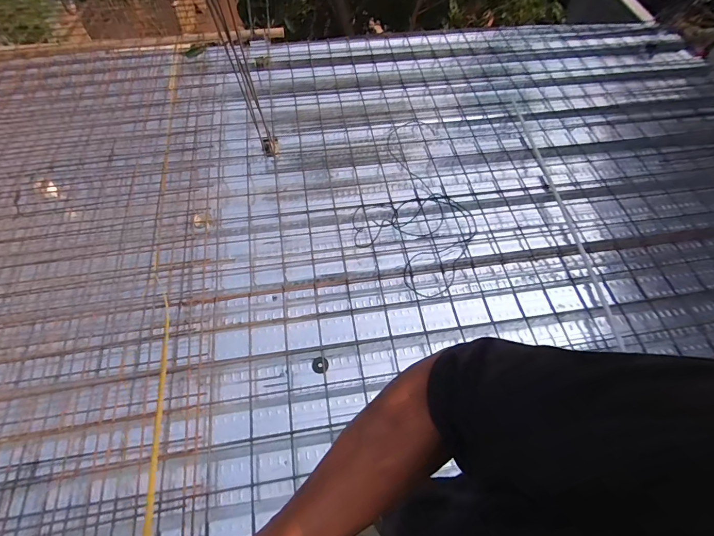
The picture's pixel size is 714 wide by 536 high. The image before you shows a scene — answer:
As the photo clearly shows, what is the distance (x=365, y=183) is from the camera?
6.796 ft

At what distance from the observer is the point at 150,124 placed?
222.0 centimetres

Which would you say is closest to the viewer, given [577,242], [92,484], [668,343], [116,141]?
[92,484]

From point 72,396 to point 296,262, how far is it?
3.420 feet

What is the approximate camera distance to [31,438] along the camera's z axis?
134.3cm

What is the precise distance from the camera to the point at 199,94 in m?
2.44

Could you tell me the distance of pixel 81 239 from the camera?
1774 millimetres

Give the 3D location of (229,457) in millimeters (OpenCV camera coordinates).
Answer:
(-471, 697, 1353)

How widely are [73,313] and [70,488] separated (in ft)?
2.33

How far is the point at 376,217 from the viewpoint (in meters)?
1.91

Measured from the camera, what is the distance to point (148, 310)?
5.247 feet

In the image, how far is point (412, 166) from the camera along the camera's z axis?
213.5cm

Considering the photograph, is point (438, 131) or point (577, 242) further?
point (438, 131)

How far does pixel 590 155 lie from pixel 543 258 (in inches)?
35.99

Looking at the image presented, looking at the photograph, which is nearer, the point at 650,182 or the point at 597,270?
the point at 597,270

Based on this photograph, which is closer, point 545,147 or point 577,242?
point 577,242

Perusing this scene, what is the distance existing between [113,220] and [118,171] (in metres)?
0.37

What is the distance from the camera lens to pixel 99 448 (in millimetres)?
1330

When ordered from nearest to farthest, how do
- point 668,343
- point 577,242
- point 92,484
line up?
point 92,484 → point 668,343 → point 577,242

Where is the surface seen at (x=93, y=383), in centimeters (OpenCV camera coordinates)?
(-106.1, 46.0, 145.4)

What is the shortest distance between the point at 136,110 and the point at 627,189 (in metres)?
3.05

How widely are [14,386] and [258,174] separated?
144.9 cm

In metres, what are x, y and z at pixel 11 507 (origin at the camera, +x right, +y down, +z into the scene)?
(-1.181, 0.815, 1.240)
